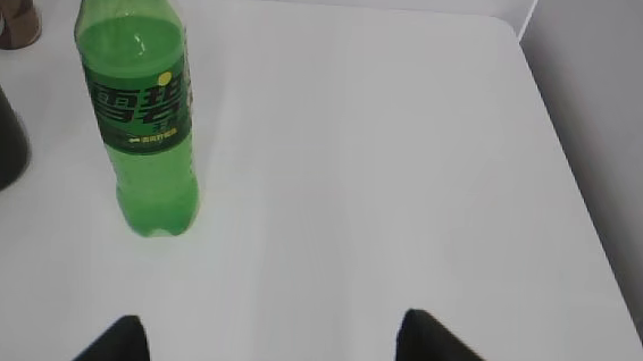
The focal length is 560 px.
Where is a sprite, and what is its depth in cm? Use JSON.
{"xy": [128, 30], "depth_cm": 28.4}
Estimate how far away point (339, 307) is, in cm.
38.8
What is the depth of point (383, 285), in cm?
40.0
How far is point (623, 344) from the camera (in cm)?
37.7
